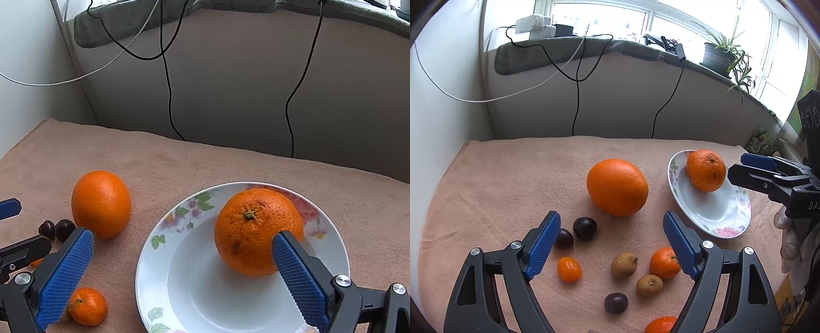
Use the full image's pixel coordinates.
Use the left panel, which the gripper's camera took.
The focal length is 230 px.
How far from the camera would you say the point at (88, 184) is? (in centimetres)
It's 20.6cm away.

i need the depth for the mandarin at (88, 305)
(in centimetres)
Roughly 15.1cm from the viewpoint.

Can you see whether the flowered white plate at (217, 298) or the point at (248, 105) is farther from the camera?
The point at (248, 105) is the farther one.

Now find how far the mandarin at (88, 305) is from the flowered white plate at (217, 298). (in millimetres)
I get 112mm.

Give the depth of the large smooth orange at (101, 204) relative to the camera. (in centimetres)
Somewhere near 19.6cm.

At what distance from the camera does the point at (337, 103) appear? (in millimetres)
The depth is 338mm.

